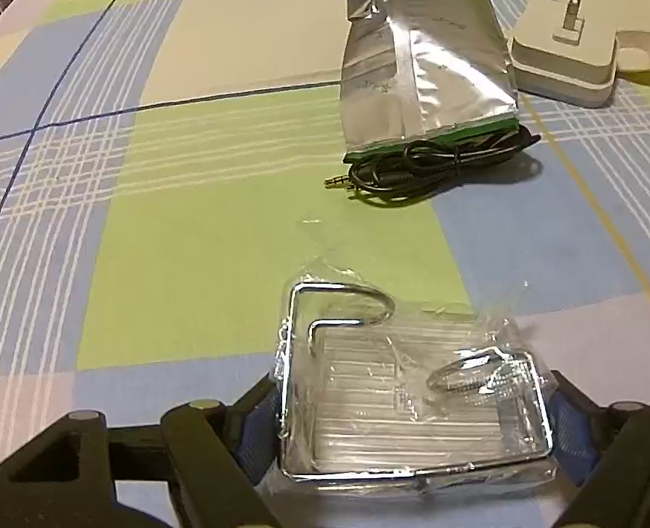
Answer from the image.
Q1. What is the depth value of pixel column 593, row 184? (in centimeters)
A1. 22.5 cm

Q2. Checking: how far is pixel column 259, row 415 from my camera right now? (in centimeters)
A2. 12.0 cm

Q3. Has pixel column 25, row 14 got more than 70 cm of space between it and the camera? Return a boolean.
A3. false

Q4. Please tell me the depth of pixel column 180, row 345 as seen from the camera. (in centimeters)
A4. 19.2 cm

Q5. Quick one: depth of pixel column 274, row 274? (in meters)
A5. 0.210 m

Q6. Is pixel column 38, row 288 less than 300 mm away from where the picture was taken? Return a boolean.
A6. true

